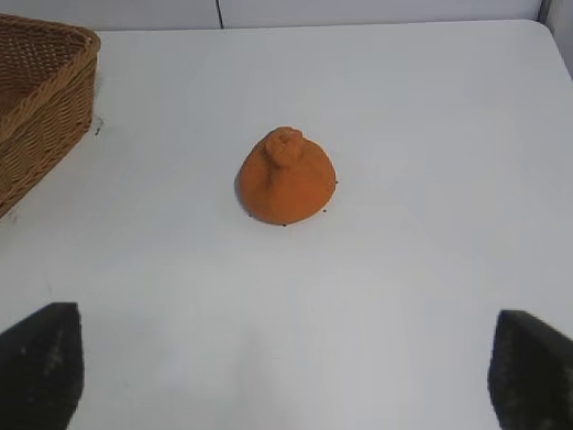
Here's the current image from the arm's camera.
Who's closer to the camera, the surface at (414, 80) or the surface at (536, 144)?
surface at (536, 144)
What depth would a depth sensor at the camera report for the surface at (403, 78) in centimeters? Leave out the unit.
61.5
Distance from camera to the surface at (304, 216): does it exceed 75 centimeters? Write 1 for yes and 0 for no.
0
